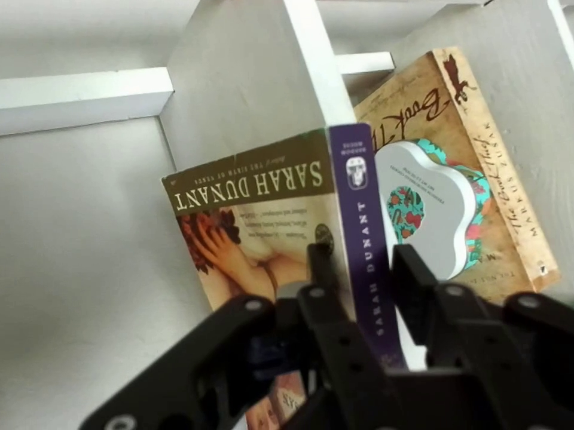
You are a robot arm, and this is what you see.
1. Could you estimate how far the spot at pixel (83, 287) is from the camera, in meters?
~0.32 metres
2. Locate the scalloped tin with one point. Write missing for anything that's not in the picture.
(437, 215)
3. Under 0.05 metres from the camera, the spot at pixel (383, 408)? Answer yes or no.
no
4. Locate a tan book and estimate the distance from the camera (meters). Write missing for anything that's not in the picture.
(490, 149), 0.33 metres
